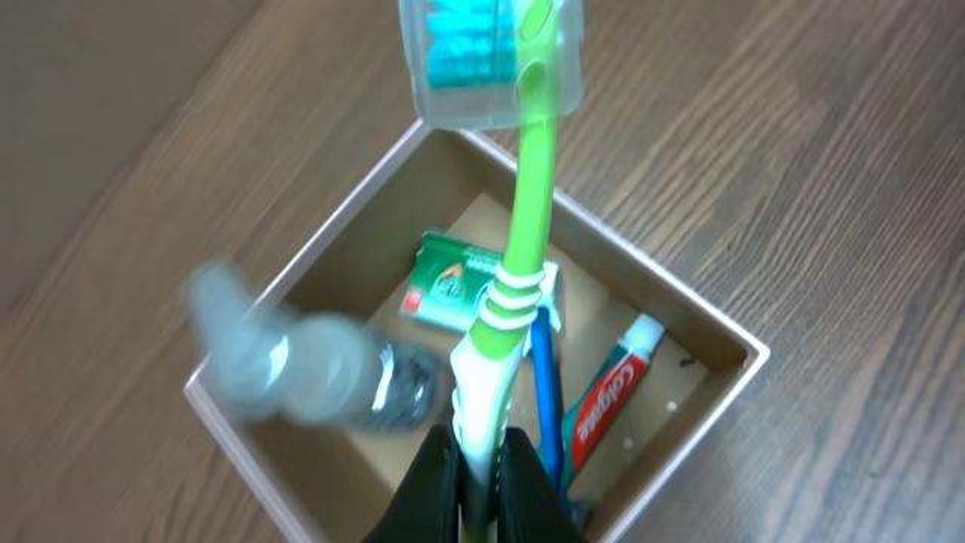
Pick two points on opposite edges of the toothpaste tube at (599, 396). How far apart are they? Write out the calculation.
Actual size ≈ 2.0 cm
Opposite edges: (588, 389), (619, 410)
Apparent size = sqrt((619 - 588)^2 + (410 - 389)^2) = 37 px
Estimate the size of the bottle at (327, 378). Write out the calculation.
Actual size ≈ 9.9 cm
Opposite edges: (197, 324), (425, 420)
Apparent size = sqrt((425 - 197)^2 + (420 - 324)^2) = 247 px
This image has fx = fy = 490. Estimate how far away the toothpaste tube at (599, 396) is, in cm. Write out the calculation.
Depth = focal length * actual size / apparent size = 490 * 2.0 / 37 = 26.5 cm
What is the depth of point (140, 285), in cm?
39.8
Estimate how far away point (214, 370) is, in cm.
16.1
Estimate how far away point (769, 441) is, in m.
0.260
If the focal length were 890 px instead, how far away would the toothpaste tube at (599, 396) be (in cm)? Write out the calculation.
Depth = focal length * actual size / apparent size = 890 * 2.0 / 37 = 48.1 cm
